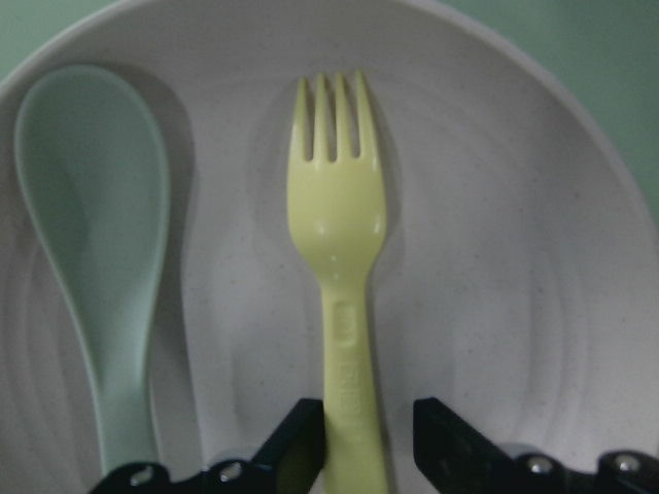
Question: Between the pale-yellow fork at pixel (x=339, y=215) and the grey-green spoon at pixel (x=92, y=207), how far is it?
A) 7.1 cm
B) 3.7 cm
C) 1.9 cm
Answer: A

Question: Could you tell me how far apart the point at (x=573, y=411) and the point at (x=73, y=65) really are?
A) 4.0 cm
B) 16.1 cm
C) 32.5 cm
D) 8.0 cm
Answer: B

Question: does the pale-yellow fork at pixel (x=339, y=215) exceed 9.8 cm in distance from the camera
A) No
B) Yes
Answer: B

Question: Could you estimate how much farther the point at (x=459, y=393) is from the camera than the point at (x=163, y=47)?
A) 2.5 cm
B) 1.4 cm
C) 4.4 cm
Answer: A

